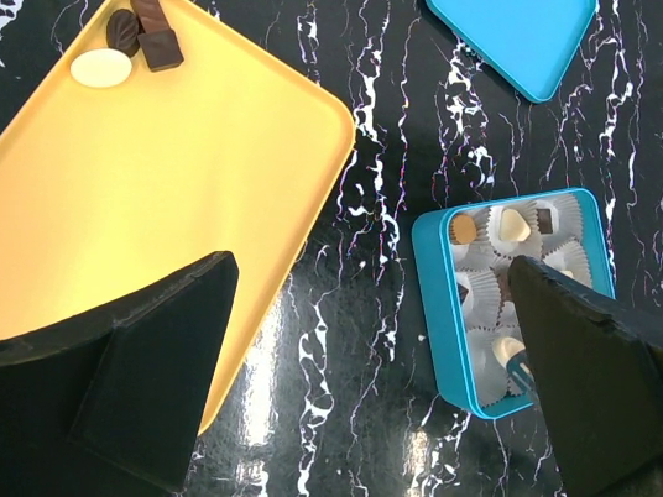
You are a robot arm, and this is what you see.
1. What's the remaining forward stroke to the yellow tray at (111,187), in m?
~0.157 metres.
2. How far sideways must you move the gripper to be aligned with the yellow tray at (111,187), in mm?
Left by 198 millimetres.
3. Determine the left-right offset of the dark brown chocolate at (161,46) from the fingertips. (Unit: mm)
Left by 166 millimetres.
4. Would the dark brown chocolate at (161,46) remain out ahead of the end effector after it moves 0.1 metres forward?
Yes.
